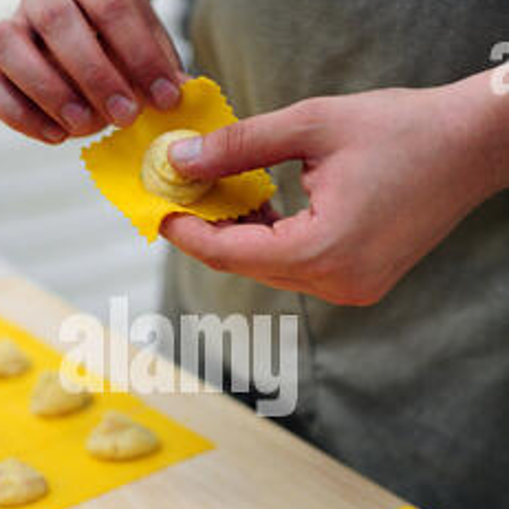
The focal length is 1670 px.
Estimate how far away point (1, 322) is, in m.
0.918
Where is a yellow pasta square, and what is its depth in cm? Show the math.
Location: (137, 142)
Edge pixels: (87, 166), (263, 170)
Size in the image = sqrt((263 - 87)^2 + (170 - 166)^2) = 176 px
Real size ≈ 7.9 cm
Depth = focal length * real size / size in the image = 1670 * 7.9 / 176 = 75.0 cm
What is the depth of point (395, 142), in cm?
65.1
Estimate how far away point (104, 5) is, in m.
0.743
